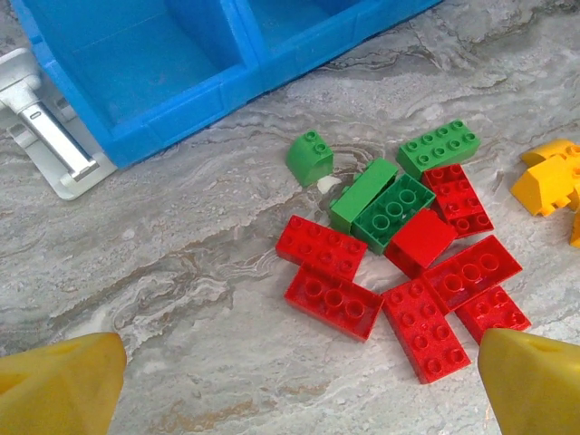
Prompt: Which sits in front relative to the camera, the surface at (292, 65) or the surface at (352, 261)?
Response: The surface at (352, 261), by the look of it.

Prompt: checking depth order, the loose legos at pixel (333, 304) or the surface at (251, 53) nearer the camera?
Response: Closer: the loose legos at pixel (333, 304)

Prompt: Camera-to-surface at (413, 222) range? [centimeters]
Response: Somewhere near 26.2 cm.

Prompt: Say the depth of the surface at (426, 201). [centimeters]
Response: Its depth is about 28.7 cm.

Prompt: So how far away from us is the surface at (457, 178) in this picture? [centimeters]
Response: About 29.2 cm from the camera.

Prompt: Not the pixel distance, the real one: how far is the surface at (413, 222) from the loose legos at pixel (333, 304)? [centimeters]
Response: The distance is about 8.4 cm.

